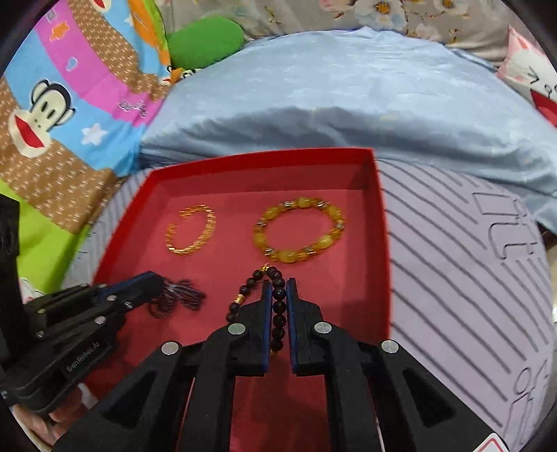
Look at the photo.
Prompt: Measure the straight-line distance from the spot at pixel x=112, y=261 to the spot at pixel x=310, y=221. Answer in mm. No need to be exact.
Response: I'd say 198mm.

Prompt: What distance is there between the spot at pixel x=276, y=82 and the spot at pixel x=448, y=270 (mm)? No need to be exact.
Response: Around 374mm.

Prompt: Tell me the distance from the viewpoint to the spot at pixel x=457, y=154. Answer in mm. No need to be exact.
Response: The depth is 194mm.

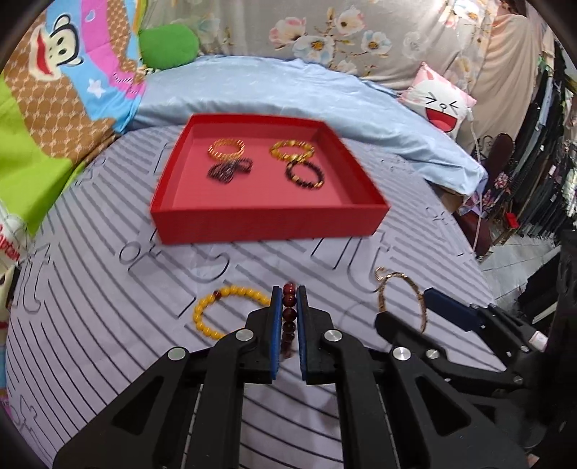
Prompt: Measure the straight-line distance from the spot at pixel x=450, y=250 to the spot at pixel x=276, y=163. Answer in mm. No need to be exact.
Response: I'd say 305mm.

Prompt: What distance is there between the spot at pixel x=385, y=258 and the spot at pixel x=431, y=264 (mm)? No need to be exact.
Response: Around 78mm.

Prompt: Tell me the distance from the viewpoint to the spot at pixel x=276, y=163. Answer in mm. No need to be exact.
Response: The depth is 327mm.

